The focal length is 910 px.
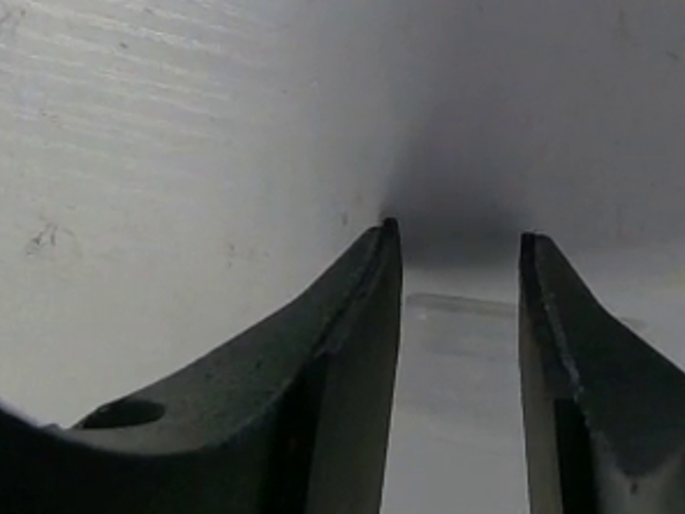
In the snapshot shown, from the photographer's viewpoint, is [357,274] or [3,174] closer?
[357,274]

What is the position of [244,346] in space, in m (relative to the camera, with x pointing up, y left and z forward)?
(-0.009, 0.010, 0.100)

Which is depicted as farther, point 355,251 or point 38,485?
point 355,251

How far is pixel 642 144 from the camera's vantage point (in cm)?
13.7

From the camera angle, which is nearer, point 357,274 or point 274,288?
point 357,274

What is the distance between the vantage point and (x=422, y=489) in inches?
7.97

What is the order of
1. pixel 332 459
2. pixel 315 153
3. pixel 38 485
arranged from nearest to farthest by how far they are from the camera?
pixel 38 485 < pixel 332 459 < pixel 315 153

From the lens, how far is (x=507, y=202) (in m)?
0.147

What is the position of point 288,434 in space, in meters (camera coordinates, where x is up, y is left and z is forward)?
(-0.014, 0.004, 0.079)

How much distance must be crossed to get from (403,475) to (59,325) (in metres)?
0.076

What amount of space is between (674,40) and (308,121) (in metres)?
0.056

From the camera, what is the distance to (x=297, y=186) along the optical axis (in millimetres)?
148

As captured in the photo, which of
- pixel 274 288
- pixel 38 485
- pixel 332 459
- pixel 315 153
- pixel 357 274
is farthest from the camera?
pixel 274 288

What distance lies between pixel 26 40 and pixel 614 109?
86 mm

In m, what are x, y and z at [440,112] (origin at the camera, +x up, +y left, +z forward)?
(0.022, -0.015, 0.136)

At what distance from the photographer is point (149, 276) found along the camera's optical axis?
0.164m

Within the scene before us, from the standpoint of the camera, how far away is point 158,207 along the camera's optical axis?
0.504 ft

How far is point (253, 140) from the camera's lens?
5.63 inches

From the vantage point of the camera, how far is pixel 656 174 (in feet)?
0.461

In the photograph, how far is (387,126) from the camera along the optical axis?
13.9cm

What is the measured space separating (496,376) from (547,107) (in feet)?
0.202

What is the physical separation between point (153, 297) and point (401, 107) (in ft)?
0.194

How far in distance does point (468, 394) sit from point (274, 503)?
0.110 m
